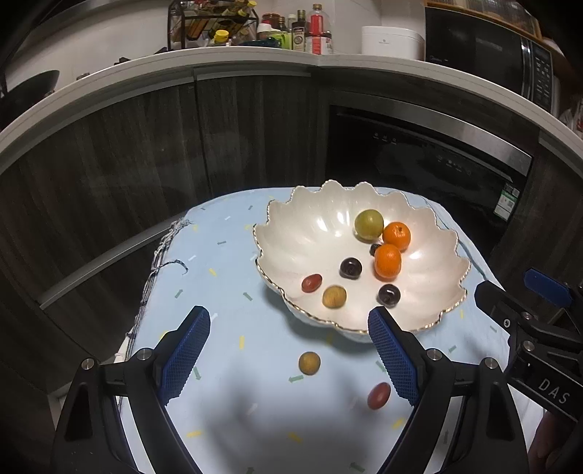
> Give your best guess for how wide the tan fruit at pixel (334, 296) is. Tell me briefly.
I'd say 1.1 inches.
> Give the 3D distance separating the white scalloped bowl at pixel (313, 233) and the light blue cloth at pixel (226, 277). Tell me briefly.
Straight line: 6.0 inches.
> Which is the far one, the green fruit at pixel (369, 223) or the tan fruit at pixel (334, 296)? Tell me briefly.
My answer is the green fruit.
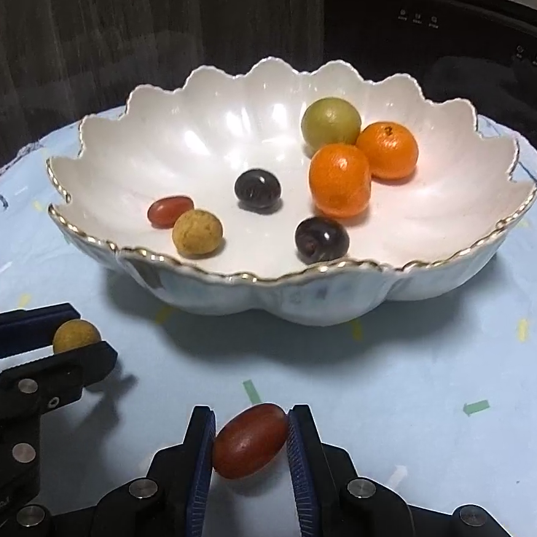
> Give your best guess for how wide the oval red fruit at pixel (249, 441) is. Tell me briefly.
I'd say 0.7 inches.
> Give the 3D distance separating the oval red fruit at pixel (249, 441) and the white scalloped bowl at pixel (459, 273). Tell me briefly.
Straight line: 3.9 inches.
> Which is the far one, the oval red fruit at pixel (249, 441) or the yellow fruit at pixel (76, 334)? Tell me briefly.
My answer is the yellow fruit.
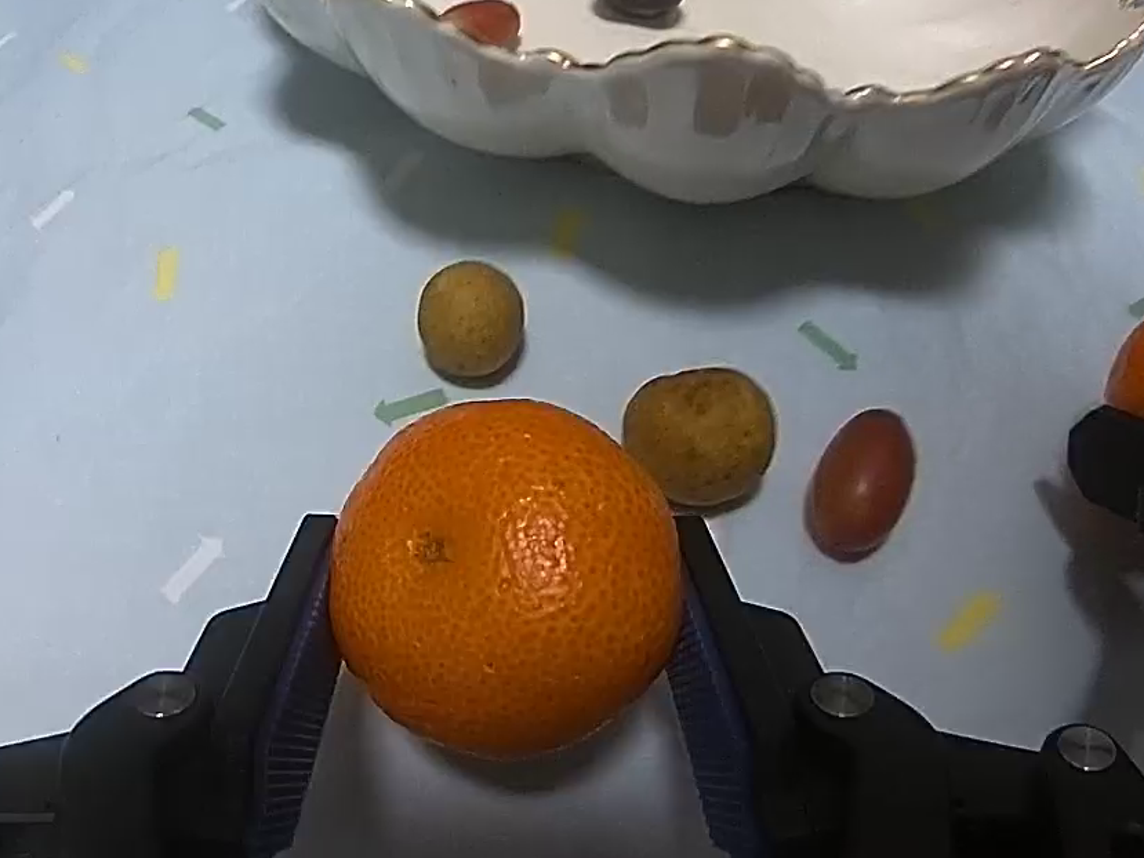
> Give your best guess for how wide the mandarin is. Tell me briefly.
I'd say 1.7 inches.
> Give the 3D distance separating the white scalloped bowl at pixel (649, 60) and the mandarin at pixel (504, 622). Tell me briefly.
Straight line: 3.6 inches.
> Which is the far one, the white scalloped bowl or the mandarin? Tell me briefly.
My answer is the white scalloped bowl.
